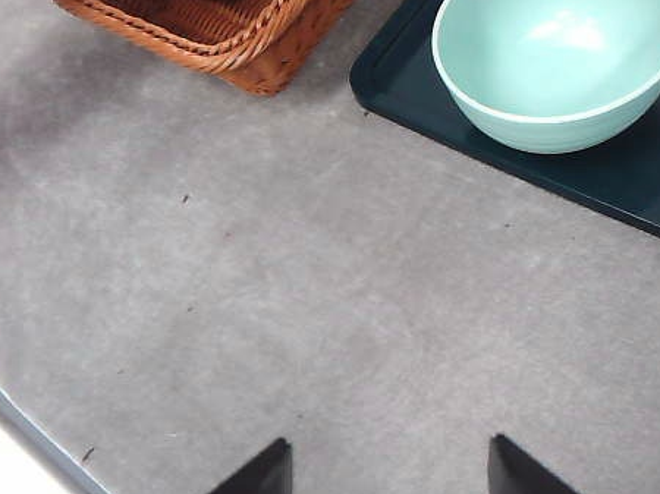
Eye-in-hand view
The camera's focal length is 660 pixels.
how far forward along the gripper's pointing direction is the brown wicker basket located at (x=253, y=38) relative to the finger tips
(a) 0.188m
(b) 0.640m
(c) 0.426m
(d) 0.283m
d
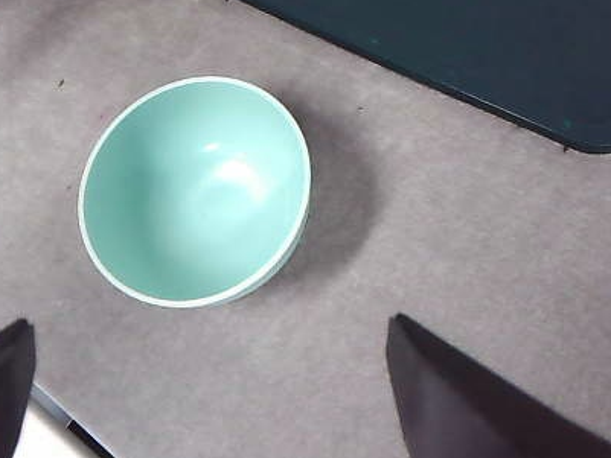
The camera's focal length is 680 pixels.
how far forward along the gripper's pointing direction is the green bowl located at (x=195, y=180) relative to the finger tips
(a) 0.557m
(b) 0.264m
b
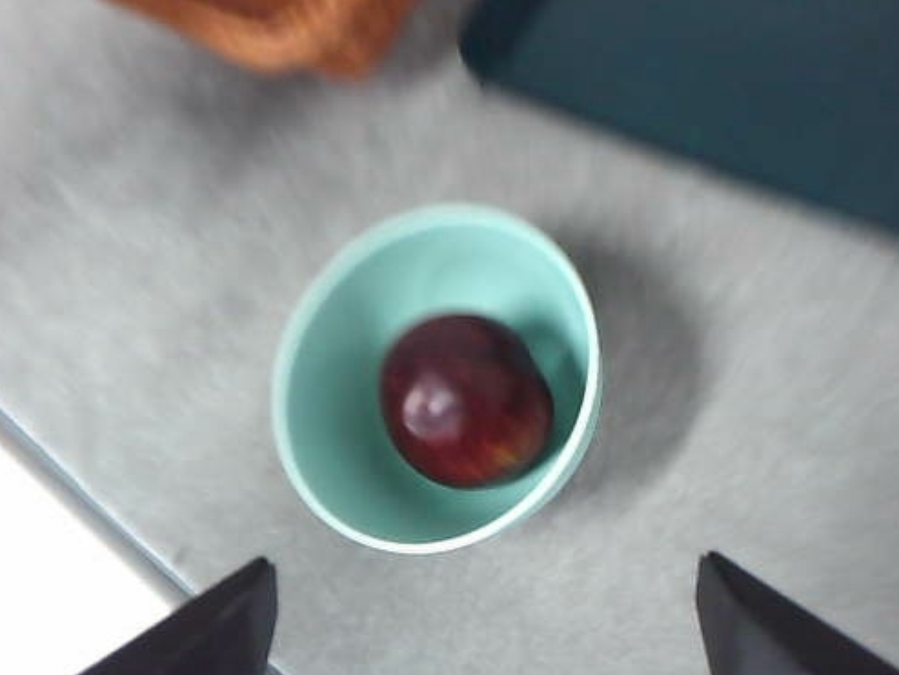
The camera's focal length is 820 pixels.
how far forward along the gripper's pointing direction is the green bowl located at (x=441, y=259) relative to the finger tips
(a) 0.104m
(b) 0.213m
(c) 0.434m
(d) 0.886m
b
